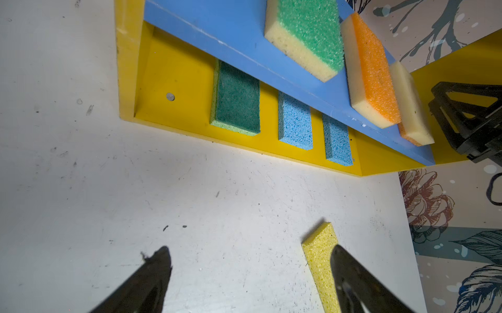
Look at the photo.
- Suppose the light blue sponge at <295, 120> stays put and the orange sponge at <374, 101> is blown away from it. Would the orange sponge at <374, 101> drift to the right in the photo?
= yes
- In a depth image where larger numbers mean farther from the camera, which would have the smaller value, the orange sponge at <374, 101> or the light blue sponge at <295, 120>?
= the orange sponge
- Which side of the frame, right or left, would you cut away to lose the orange sponge at <374, 101> while keeping the light blue sponge at <295, 120>?
= right
- Coming at the yellow sponge at <321, 241> from the side opposite the gripper: is that from the right or left in the image?
= right
- Suppose a laser rangefinder on the camera measures both. Which reflection returns sooner, the orange sponge at <374, 101> or the dark green sponge at <236, 88>?
= the orange sponge
- Suppose wrapping paper unrolled sideways across the frame reached the yellow sponge at <321, 241> first and the dark green sponge at <236, 88> second. Which edge, left or right, did it start at?
= right
